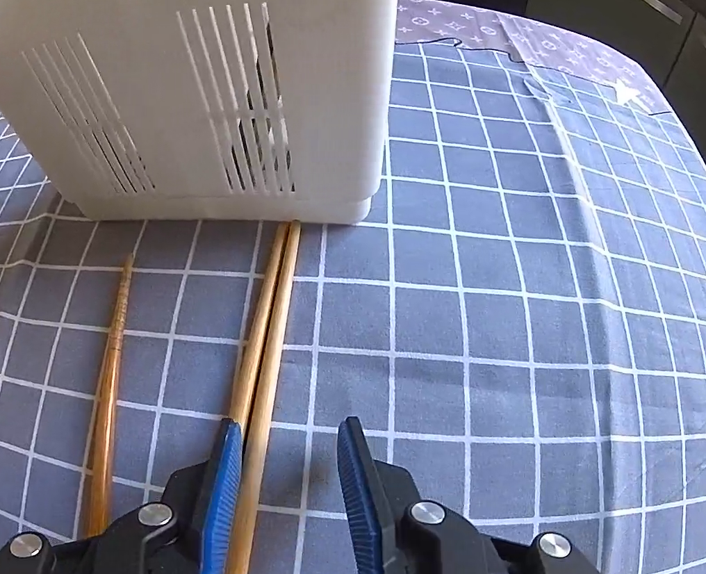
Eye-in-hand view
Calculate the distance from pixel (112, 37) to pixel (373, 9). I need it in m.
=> About 0.069 m.
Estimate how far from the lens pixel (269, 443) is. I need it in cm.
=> 12.8 cm from the camera.
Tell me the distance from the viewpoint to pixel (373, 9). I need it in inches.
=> It's about 3.5 in away.
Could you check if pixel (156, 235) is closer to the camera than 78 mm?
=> no
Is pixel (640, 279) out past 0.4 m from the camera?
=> no
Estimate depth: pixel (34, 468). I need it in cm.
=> I'd say 11.5 cm.
